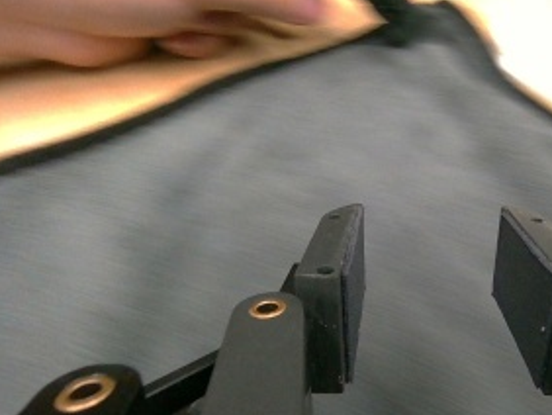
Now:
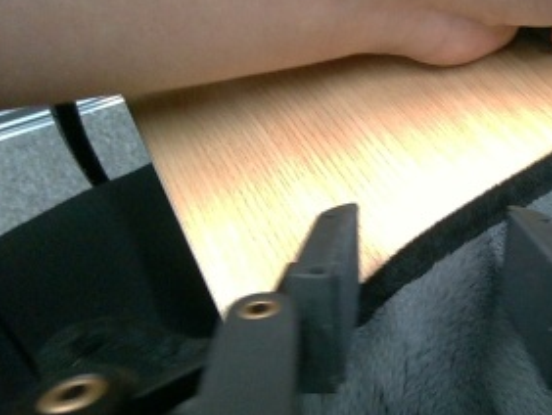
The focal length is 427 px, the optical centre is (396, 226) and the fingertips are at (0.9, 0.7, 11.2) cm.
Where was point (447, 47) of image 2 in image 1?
[64, 53]
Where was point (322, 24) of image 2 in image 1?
out of view
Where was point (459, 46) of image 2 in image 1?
[73, 52]
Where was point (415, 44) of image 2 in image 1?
[43, 52]
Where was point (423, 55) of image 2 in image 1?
[59, 59]
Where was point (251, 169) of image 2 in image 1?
out of view
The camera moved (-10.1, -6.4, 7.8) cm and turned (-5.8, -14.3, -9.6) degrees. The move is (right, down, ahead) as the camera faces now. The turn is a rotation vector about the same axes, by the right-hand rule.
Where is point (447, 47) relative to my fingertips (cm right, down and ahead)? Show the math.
Match in image 1: (64, 53)
Lens distortion: small
Corrected for the turn = (64, 53) rotated by (5.8, 14.3, 9.6) degrees = (230, -12)
Parallax in x = 230 - 447 = -217 px
Pixels from centre = 230 - 396 = -166 px
Depth = (focal length * move right - pixels from centre * move ahead) / parallax = (427 * (-10.1) - (-166) * 7.8) / (-217) = (-4312.7 - (-1294.8)) / (-217) = -3017.9 / (-217) = 13.9 cm
Right of the camera = (x - centre x) * depth / focal length = (447 - 396) * 13.9 / 427 = 1.7 cm
Down from the camera = (y - centre y) * depth / focal length = (47 - 226) * 13.9 / 427 = -5.8 cm
Offset = (right, down, depth) - fingertips = (1.7, -5.8, 13.9) - (0.9, 0.7, 11.2) = (0.8, -6.5, 2.7) cm
Is that point where the fingertips would close? no
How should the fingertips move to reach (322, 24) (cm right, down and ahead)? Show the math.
Match in image 1: out of view, so can't triangulate
Depth: about 12.4 cm
Right of the camera = (x - centre x) * depth / focal length = (322 - 396) * 12.4 / 427 = -2.1 cm
Down from the camera = (y - centre y) * depth / focal length = (24 - 226) * 12.4 / 427 = -5.9 cm
Offset = (right, down, depth) - fingertips = (-2.1, -5.9, 12.4) - (0.9, 0.7, 11.2) = (-3.0, -6.6, 1.2) cm
Is that point where the fingertips would close? no
